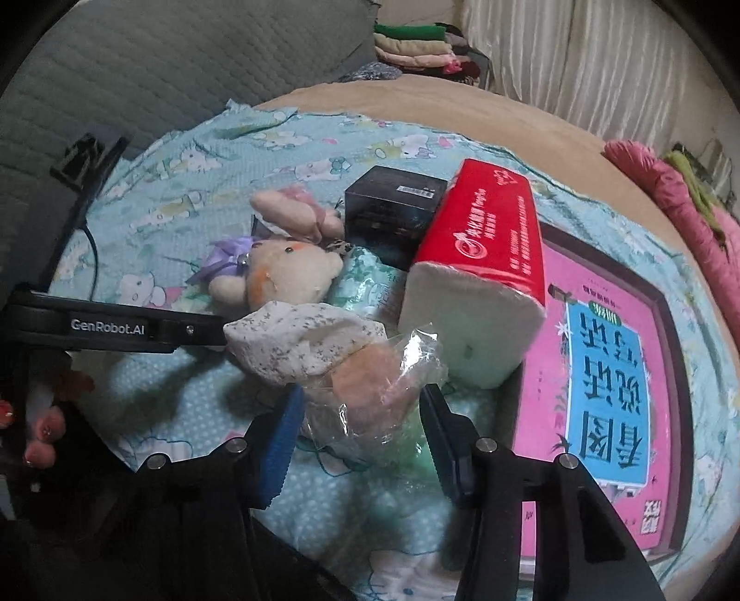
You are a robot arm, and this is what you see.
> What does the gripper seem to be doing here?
It looks like it's picking up or handling a clear plastic-wrapped item from a pile of things on a bed.
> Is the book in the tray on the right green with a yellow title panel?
No, the book's cover is pink and its title panel is blue.
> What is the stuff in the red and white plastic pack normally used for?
It's tissue paper, normally used for wiping hands, faces or small spills.
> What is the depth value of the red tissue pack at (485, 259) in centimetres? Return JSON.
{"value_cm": 13.0}
